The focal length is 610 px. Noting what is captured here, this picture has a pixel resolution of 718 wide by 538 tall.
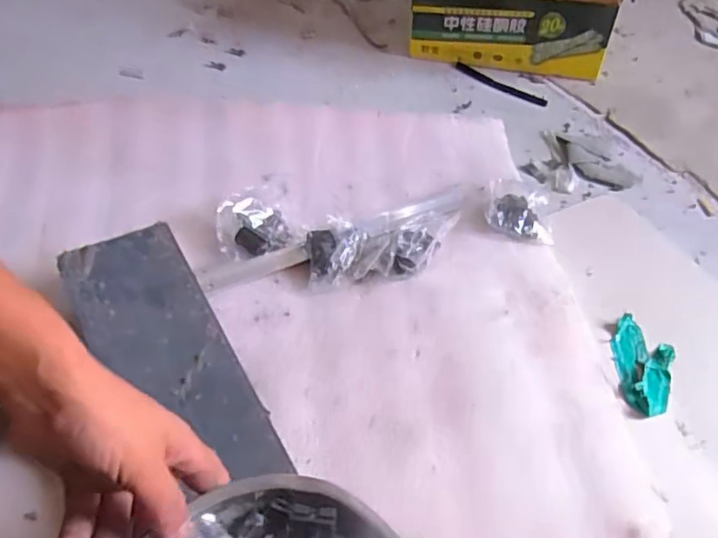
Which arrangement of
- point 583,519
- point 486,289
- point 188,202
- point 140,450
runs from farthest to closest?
point 188,202
point 486,289
point 583,519
point 140,450

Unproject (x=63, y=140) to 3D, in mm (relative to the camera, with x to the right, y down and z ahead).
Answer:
(-346, -155, 779)

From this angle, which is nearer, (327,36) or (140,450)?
(140,450)

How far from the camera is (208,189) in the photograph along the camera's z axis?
755 millimetres

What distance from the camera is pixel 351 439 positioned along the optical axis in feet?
1.774

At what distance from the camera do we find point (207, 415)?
509 mm

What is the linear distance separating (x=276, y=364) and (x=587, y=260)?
37.6cm

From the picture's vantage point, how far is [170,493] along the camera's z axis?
0.380 m

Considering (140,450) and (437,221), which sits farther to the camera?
(437,221)

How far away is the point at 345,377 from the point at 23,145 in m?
0.496

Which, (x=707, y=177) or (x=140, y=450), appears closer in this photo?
(x=140, y=450)

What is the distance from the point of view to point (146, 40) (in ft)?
3.329

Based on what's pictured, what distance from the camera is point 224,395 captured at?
0.521 metres

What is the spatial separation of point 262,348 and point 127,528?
0.236 meters

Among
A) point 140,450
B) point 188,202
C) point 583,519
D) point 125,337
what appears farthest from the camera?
point 188,202

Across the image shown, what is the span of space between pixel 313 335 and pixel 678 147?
2.028 feet

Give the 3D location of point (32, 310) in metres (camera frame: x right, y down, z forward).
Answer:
(-0.176, 0.022, 0.364)

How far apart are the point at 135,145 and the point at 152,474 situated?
1.652 feet

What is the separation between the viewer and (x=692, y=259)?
2.316 feet

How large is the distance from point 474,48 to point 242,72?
1.198 ft

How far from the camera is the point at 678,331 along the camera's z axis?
2.056ft

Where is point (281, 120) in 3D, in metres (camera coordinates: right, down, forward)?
(-0.098, -0.195, 0.815)

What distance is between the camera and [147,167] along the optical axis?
772 millimetres
